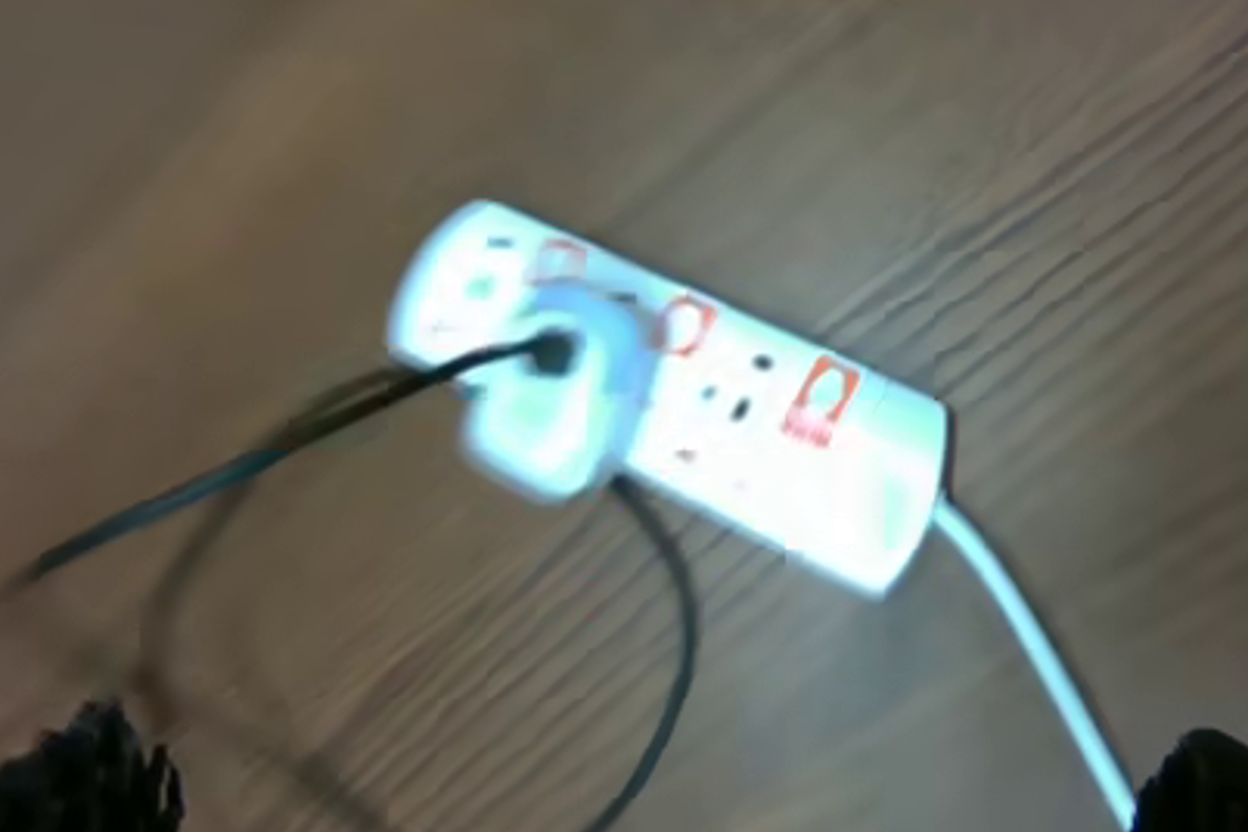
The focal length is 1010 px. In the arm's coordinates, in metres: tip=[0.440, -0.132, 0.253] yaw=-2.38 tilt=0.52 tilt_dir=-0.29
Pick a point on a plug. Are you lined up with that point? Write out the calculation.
Plug: at (547, 420)
Where the gripper would land: (884, 532)
Error right in the image ≈ -0.106 m
Error up in the image ≈ 0.036 m
Image right, in the arm's axes = (cos(yaw), sin(yaw)) = (cos(-2.38), sin(-2.38)) = (-0.724, -0.690)
Image up, in the arm's axes = (-sin(yaw), cos(yaw)) = (0.690, -0.724)
Move = error right * image right + error up * image up = -0.106 * (-0.724, -0.690) + 0.036 * (0.690, -0.724) = (0.102, 0.047) m
Target = tip + move = (0.440, -0.132) + (0.102, 0.047) = (0.542, -0.085) m
Distance to move = sqrt(0.102^2 + 0.047^2) = 0.112 m
Lined up (within 0.02 m)? 0.112 >= 0.02, so no
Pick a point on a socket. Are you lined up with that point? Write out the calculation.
Socket: at (749, 429)
Where the gripper would land: (884, 532)
Error right in the image ≈ -0.045 m
Error up in the image ≈ 0.033 m
Image right, in the arm's axes = (cos(yaw), sin(yaw)) = (cos(-2.38), sin(-2.38)) = (-0.724, -0.690)
Image up, in the arm's axes = (-sin(yaw), cos(yaw)) = (0.690, -0.724)
Move = error right * image right + error up * image up = -0.045 * (-0.724, -0.690) + 0.033 * (0.690, -0.724) = (0.055, 0.007) m
Target = tip + move = (0.440, -0.132) + (0.055, 0.007) = (0.495, -0.125) m
Distance to move = sqrt(0.055^2 + 0.007^2) = 0.055 m
Lined up (within 0.02 m)? 0.055 >= 0.02, so no
